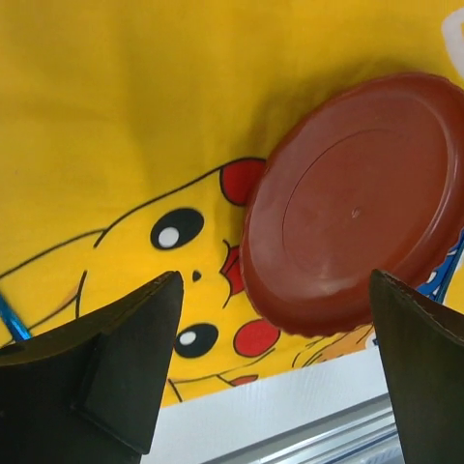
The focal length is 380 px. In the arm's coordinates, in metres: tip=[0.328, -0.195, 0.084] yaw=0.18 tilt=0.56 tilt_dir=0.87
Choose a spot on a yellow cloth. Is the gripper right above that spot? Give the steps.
Yellow cloth: at (98, 105)
Spot straight below the gripper: (223, 214)
Gap right in the image ≈ -0.048 m
Gap up in the image ≈ 0.062 m
Image right, in the arm's axes = (cos(yaw), sin(yaw)) = (cos(0.18), sin(0.18)) = (0.984, 0.179)
Image up, in the arm's axes = (-sin(yaw), cos(yaw)) = (-0.179, 0.984)
Move = gap right × image right + gap up × image up = -0.048 × (0.984, 0.179) + 0.062 × (-0.179, 0.984) = (-0.058, 0.052) m
New position = tip + move = (0.328, -0.195) + (-0.058, 0.052) = (0.270, -0.143) m
Distance to move = √((-0.058)² + 0.052²) = 0.078 m
Lined up (within 0.02 m)? 0.078 ≥ 0.02, so no
